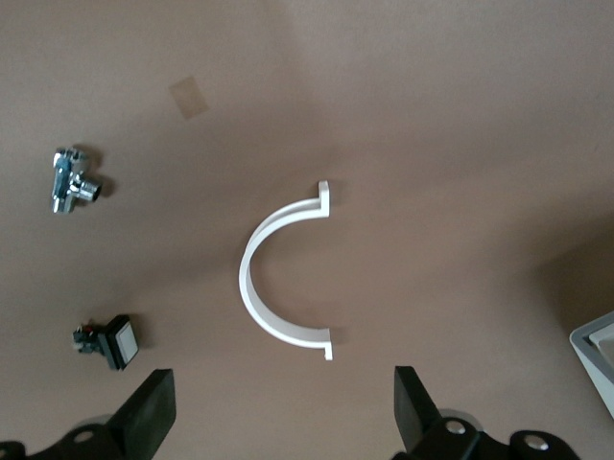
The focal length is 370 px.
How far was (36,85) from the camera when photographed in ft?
1.008

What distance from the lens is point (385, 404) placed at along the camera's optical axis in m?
0.474

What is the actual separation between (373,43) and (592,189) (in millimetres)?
258

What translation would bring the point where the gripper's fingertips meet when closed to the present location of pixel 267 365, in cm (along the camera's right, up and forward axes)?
(-4.1, -9.4, 27.7)

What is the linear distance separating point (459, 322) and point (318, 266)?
17.9 cm

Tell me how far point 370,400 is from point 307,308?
0.164 meters

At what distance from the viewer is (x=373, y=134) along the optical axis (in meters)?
0.333

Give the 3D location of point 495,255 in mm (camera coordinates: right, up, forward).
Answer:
(195, -22, 389)

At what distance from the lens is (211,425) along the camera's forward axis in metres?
0.480

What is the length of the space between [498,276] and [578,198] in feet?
0.355

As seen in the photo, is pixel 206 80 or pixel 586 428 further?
pixel 586 428

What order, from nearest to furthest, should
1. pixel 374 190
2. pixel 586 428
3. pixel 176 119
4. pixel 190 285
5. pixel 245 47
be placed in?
pixel 245 47
pixel 176 119
pixel 374 190
pixel 190 285
pixel 586 428

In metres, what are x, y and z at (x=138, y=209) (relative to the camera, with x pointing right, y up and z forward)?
(-0.164, 0.024, 0.355)

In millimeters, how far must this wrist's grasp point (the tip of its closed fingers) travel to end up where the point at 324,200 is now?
200

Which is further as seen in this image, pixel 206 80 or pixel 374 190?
pixel 374 190

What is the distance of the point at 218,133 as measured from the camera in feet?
1.077

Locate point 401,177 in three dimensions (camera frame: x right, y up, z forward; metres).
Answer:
(0.086, 0.053, 0.350)

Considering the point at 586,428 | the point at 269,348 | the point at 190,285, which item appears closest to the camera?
the point at 190,285

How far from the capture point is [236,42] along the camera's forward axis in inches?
11.76

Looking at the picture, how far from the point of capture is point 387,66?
310mm

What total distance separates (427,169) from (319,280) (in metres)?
0.155

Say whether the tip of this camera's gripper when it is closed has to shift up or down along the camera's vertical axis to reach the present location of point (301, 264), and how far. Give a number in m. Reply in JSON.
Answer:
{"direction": "up", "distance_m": 0.031}

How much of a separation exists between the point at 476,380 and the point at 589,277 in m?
0.178

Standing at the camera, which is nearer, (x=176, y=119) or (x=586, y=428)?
(x=176, y=119)

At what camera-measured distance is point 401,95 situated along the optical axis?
0.320 metres

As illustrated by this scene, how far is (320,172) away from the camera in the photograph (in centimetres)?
34.6

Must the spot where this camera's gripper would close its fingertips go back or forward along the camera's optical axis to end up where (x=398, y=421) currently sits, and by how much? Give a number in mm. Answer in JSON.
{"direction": "back", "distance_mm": 24}
